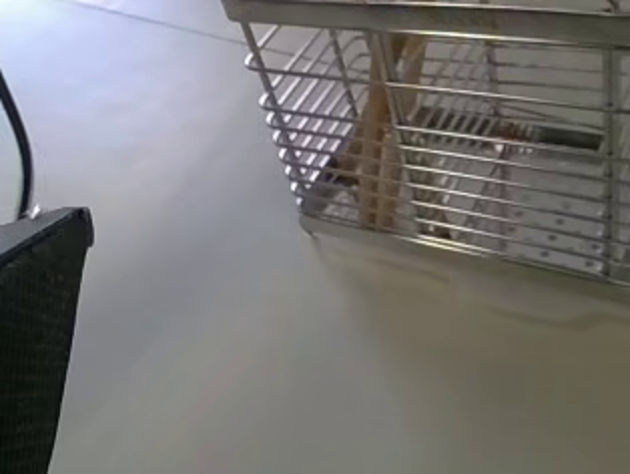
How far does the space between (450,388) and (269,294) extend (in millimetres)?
95

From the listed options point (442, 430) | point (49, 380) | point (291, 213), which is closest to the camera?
point (49, 380)

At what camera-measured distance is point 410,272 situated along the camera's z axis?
352mm

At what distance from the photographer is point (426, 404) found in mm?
308

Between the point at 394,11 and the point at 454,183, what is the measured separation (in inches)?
5.51

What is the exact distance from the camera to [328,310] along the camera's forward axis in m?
0.35

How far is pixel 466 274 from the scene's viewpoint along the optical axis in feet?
1.13

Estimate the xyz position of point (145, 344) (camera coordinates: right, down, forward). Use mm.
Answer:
(-78, 49, 362)

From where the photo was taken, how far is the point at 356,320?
1.124 feet

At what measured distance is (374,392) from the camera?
1.039 feet

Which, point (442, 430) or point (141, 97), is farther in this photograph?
point (141, 97)

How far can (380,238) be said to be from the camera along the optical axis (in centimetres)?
36.5

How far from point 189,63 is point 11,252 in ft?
1.51

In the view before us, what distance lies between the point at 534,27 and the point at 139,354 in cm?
22.3

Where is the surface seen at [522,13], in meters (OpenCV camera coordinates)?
(0.060, -0.065, 0.229)

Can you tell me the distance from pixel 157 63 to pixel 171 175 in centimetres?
12.6

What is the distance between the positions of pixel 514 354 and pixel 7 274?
26.3cm

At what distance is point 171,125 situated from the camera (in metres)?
0.47

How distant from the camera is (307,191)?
38.4 cm

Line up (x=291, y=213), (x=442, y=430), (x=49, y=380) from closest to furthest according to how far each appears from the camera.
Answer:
(x=49, y=380), (x=442, y=430), (x=291, y=213)

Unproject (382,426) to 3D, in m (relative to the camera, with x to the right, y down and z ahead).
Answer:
(0.024, 0.070, 0.306)

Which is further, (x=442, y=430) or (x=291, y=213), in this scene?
(x=291, y=213)

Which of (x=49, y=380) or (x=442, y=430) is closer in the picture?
(x=49, y=380)
